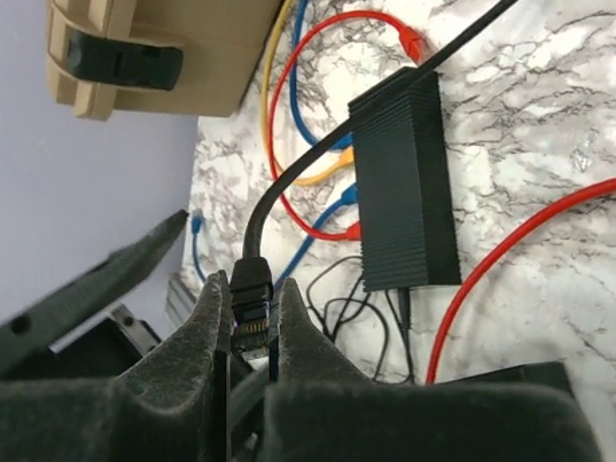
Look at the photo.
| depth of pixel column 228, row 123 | 673 millimeters. |
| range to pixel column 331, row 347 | 93 millimeters. |
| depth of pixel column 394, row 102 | 345 millimeters. |
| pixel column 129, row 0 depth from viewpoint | 452 millimeters. |
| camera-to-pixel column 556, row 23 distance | 275 millimeters. |
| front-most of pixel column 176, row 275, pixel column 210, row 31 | Pixel column 210, row 31. |
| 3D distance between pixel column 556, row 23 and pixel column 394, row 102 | 104 millimeters. |
